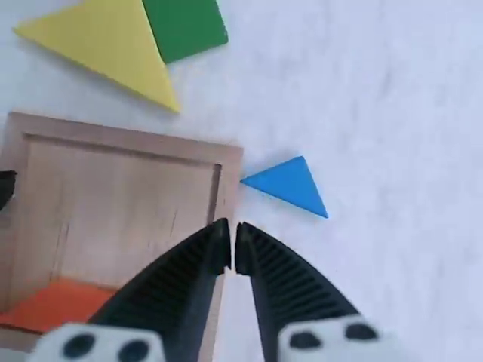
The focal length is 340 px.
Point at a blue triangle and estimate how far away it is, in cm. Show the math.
Position in the image: (289, 185)
Opposite edges: (284, 200), (302, 156)
Size in pixels = √((302 − 284)² + (200 − 156)²) = 48 px
Physical size ≈ 2.5 cm
Distance = focal length × physical size / size in pixels = 340 × 2.5 / 48 = 17.7 cm
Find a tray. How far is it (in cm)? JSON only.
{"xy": [128, 135], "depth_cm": 17.8}
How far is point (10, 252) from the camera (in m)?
0.18
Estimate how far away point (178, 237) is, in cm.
18.0
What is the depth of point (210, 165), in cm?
18.0
